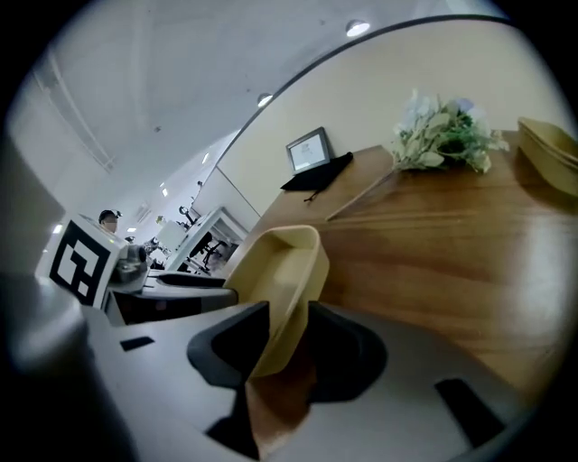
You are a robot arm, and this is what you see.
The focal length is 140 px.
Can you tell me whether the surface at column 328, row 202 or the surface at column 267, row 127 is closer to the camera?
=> surface at column 328, row 202
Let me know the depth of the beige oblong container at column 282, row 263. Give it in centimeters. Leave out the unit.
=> 19.3
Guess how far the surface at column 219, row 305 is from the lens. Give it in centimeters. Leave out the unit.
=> 11.9
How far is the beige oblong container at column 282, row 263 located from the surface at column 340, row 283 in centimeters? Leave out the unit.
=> 8.8
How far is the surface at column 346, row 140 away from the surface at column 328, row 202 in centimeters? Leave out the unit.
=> 24.3
